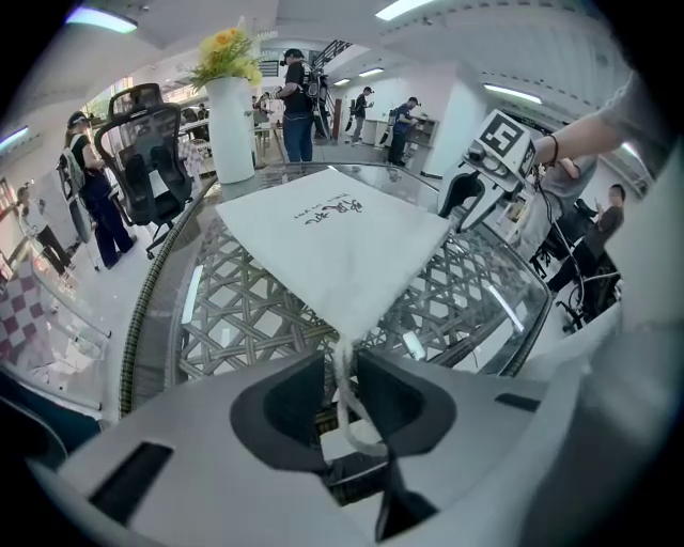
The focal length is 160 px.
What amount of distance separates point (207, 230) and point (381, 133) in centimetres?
536.4

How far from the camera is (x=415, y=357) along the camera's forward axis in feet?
0.42

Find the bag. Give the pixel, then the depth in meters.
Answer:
(332, 240), 0.179 meters

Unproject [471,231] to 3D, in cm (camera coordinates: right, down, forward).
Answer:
(28.6, -8.9, 28.7)

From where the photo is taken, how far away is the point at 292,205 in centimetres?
22.6

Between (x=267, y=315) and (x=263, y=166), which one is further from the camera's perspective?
(x=263, y=166)

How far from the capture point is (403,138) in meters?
2.94

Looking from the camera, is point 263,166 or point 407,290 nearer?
point 407,290

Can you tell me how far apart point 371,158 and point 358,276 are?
4.61m

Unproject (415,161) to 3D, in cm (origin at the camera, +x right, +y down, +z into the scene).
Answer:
(175.0, -258.7, 313.4)

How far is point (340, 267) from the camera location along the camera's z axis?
0.16m

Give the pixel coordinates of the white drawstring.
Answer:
[344,396]

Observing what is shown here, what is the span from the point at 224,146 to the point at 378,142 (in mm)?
5134

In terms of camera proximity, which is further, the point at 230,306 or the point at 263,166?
the point at 263,166

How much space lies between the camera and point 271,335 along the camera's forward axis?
0.12 metres

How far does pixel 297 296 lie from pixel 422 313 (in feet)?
0.41

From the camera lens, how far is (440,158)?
2926mm

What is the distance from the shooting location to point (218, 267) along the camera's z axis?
0.16 meters

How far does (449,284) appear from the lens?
0.592 ft
